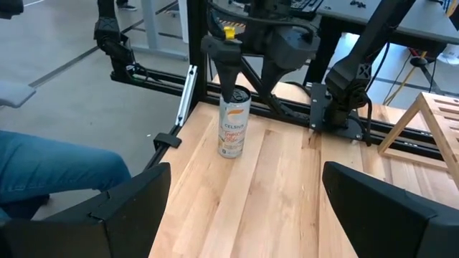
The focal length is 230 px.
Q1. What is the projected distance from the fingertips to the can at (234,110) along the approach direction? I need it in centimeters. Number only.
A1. 30.4

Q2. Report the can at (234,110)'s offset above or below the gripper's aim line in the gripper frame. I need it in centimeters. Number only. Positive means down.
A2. 5.8

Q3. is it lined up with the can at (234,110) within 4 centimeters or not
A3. No.

